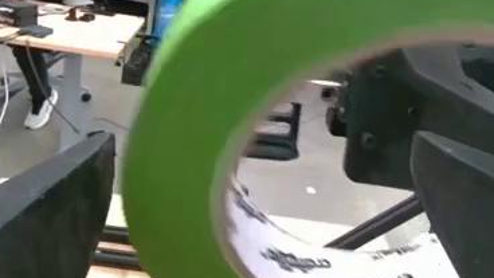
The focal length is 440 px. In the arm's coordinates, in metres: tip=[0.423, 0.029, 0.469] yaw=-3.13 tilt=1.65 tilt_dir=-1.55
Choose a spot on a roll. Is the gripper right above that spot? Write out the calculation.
Roll: at (200, 104)
Going straight down, the gripper lands at: (255, 222)
Gap right in the image ≈ -0.019 m
Gap up in the image ≈ -0.029 m (measured in the arm's xy plane; from this camera angle, the point appears above the landing spot)
Image right, in the arm's axes = (cos(yaw), sin(yaw)) = (cos(-3.13), sin(-3.13)) = (-1.000, -0.012)
Image up, in the arm's axes = (-sin(yaw), cos(yaw)) = (0.012, -1.000)
Move = gap right × image right + gap up × image up = -0.019 × (-1.000, -0.012) + (-0.029) × (0.012, -1.000) = (0.019, 0.029) m
New position = tip + move = (0.423, 0.029) + (0.019, 0.029) = (0.442, 0.058) m
Length of the move = √(0.019² + 0.029²) = 0.035 m
Lined up (within 0.02 m)? 0.035 ≥ 0.02, so no
